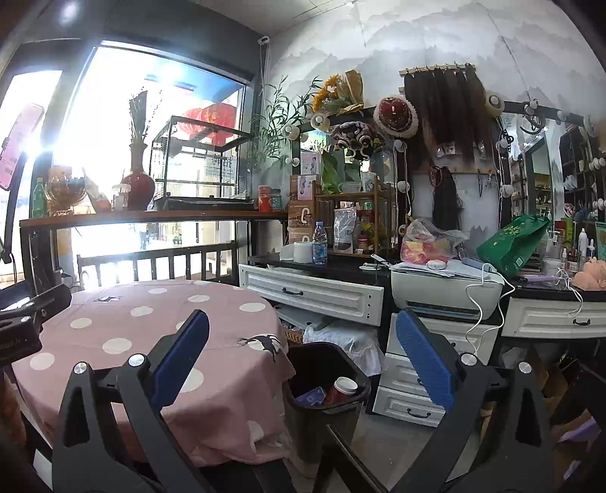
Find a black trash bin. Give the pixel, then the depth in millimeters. (326, 412), 411 millimeters
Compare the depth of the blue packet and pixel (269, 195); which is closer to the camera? The blue packet sits closer.
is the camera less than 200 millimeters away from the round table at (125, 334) nope
